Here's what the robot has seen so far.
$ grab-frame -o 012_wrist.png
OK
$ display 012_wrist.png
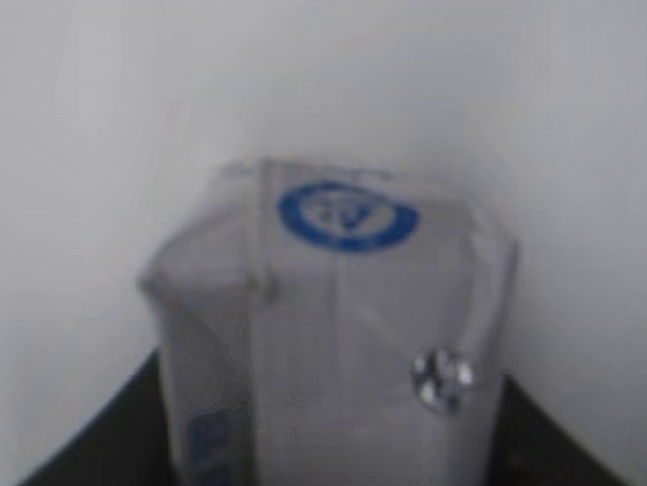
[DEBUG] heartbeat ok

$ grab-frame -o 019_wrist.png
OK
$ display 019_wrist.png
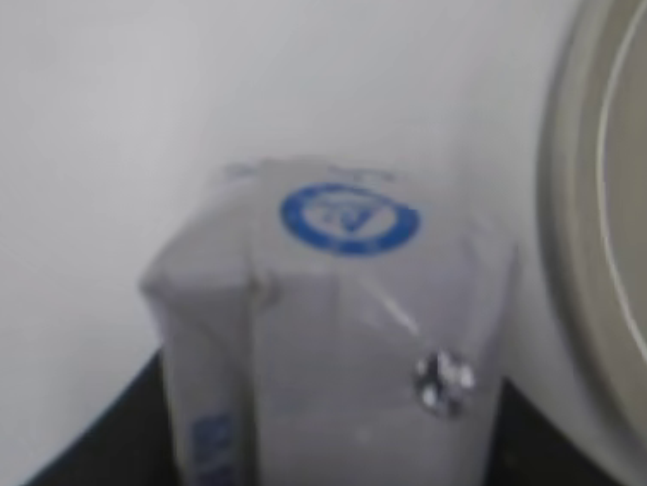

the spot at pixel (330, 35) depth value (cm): 20
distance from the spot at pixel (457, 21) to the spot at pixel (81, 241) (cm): 10
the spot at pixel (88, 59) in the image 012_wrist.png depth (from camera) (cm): 16
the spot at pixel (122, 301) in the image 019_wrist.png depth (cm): 20
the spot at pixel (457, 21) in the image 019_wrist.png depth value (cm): 20
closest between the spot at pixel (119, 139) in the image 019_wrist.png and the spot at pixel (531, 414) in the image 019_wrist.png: spot at pixel (531, 414) in the image 019_wrist.png
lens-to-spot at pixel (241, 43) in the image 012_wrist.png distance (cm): 16
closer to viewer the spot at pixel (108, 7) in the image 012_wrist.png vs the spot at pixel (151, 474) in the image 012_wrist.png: spot at pixel (151, 474) in the image 012_wrist.png
